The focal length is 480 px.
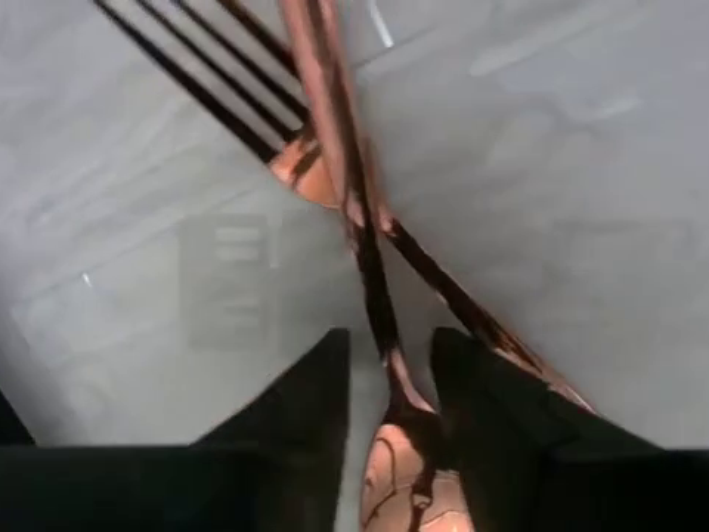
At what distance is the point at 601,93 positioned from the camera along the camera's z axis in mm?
98

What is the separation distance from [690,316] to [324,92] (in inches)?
3.72

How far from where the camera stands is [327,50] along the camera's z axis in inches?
3.67

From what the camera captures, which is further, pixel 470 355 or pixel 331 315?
pixel 331 315

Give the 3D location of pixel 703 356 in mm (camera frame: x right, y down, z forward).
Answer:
(80, 21, 108)

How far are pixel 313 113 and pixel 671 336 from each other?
94mm

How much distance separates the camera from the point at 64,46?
101 millimetres

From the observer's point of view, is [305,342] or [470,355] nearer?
[470,355]

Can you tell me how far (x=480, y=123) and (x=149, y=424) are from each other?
0.108 meters

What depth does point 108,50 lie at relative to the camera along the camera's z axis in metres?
0.101

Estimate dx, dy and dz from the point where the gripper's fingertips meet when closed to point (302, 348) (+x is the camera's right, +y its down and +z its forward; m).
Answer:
(-0.023, -0.001, 0.004)

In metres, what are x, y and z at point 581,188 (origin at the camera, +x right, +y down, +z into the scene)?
(0.049, -0.017, 0.102)

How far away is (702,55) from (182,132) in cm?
10.9

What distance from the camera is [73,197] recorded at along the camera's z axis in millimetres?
110

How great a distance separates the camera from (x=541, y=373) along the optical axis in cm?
10.8

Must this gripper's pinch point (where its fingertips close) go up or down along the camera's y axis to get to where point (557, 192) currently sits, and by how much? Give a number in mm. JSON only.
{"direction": "up", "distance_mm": 36}

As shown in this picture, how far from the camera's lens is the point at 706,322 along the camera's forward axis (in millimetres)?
107

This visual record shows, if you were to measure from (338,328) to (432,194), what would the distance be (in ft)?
0.118

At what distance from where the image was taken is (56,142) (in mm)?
107

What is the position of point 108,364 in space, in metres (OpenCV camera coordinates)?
(-0.062, 0.025, 0.119)

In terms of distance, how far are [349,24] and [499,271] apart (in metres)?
0.061

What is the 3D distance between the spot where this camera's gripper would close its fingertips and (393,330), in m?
0.006

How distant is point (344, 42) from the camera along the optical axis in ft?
0.319

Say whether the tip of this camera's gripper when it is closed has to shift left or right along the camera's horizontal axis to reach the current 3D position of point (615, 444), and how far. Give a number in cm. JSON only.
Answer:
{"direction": "right", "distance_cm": 2.2}
